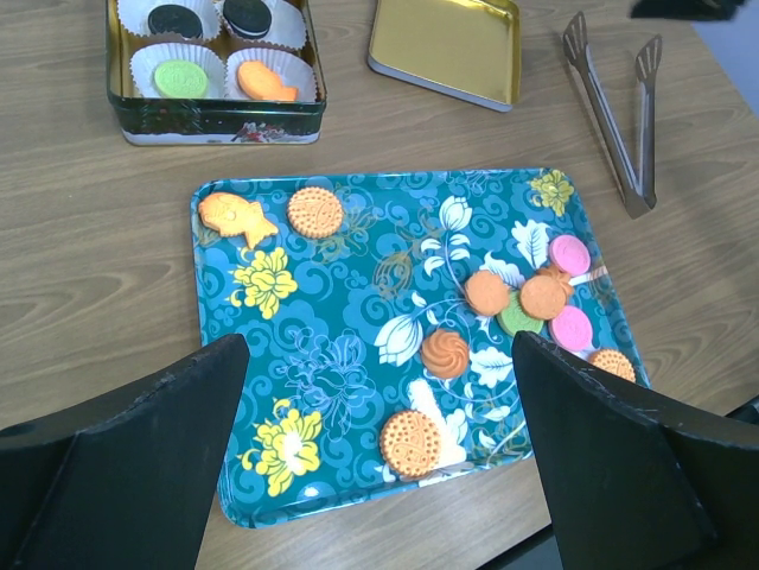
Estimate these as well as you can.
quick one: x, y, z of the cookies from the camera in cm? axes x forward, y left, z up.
(41.1, -9.1, -0.5)

